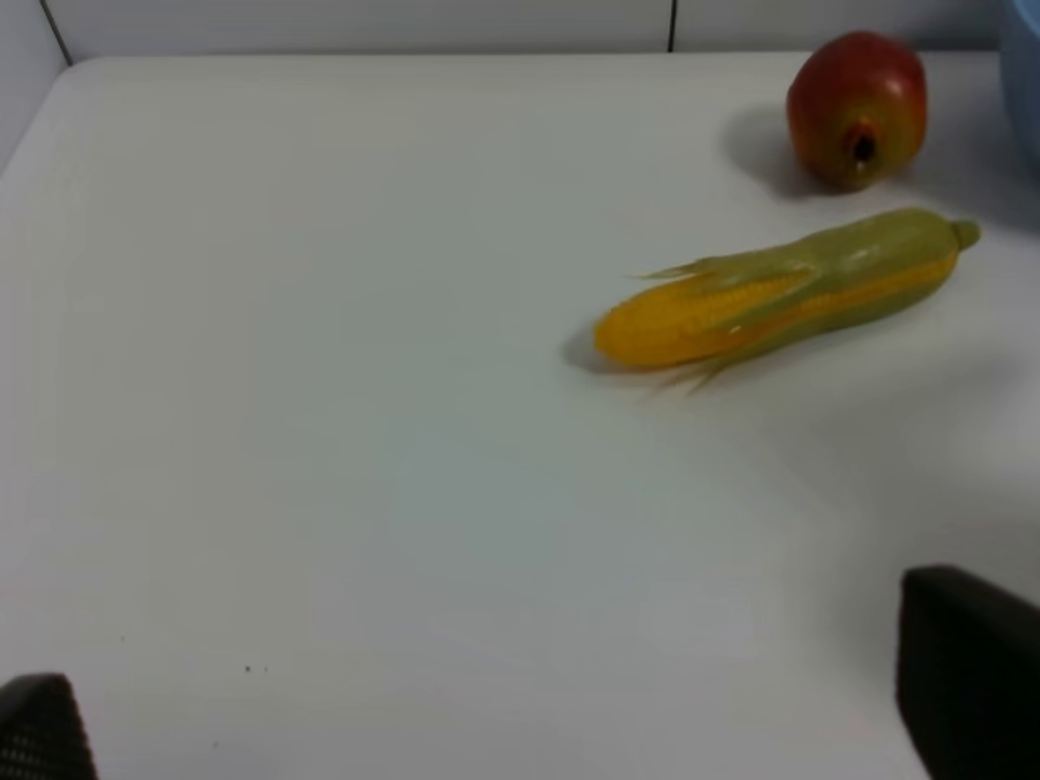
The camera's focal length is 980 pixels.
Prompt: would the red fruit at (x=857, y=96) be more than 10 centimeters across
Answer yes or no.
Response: no

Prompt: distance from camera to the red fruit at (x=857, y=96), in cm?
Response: 46.7 centimeters

